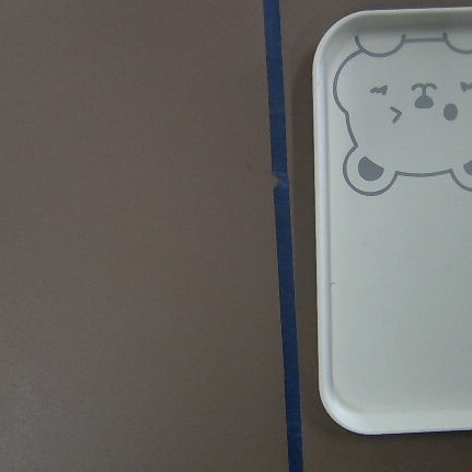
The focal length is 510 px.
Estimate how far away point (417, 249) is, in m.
0.330
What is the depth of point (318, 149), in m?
0.317
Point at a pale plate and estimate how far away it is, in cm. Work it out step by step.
Position in the image: (439, 297)
Opposite edges: (435, 9), (443, 430)
Apparent span = √((443 − 435)² + (430 − 9)²) = 421 px
True span ≈ 27.0 cm
Distance = focal length × true span / apparent span = 510 × 27.0 / 421 = 32.7 cm
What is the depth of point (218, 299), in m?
0.336
